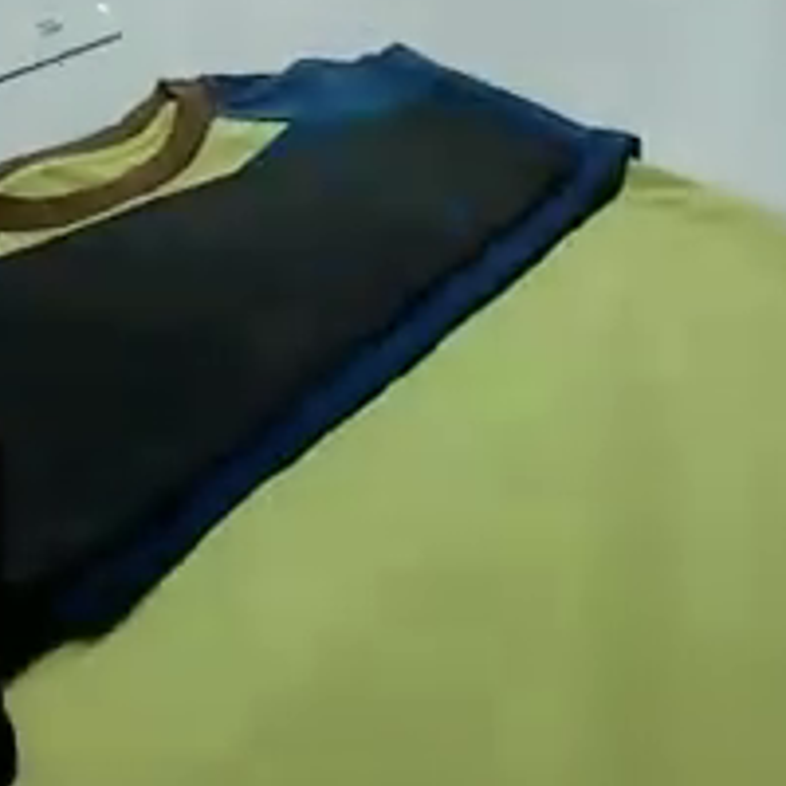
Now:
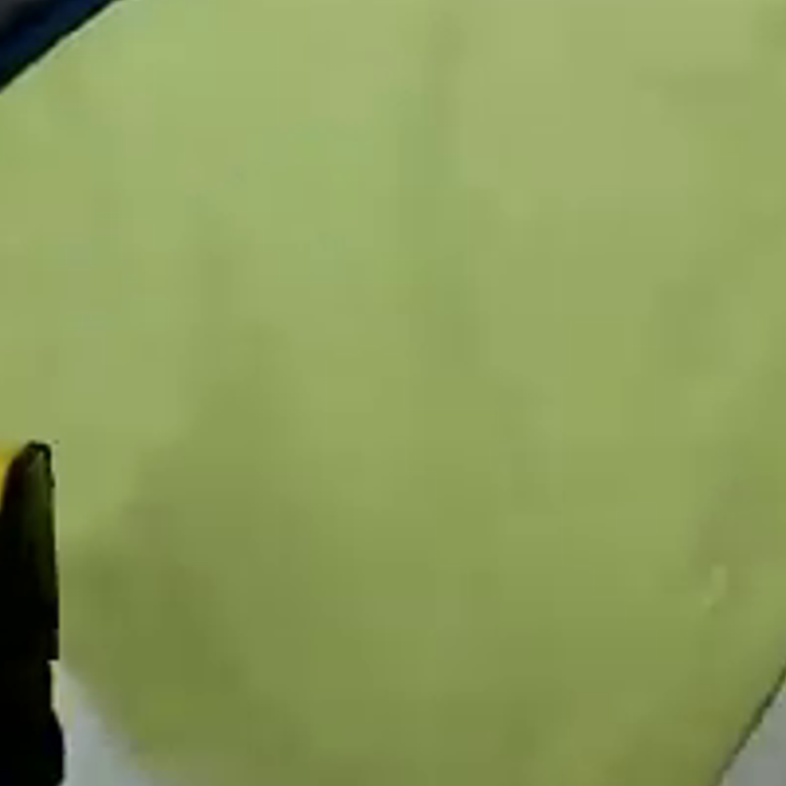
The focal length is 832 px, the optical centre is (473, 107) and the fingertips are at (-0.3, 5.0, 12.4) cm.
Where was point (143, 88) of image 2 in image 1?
[311, 624]
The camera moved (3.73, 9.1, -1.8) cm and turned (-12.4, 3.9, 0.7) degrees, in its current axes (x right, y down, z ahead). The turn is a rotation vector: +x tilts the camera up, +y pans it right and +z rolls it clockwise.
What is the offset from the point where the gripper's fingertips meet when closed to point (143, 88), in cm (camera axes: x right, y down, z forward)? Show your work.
Same point in image 1: (311, 624)
Lens distortion: too large to triangulate
Estimated depth ≈ 20.8 cm
Right of the camera ≈ -8.8 cm
Down from the camera ≈ -0.5 cm
Offset = (right, down, depth) - fingertips = (-8.8, -0.5, 20.8) - (-0.3, 5.0, 12.4) = (-8.5, -5.5, 8.4) cm
Between the fingers? no
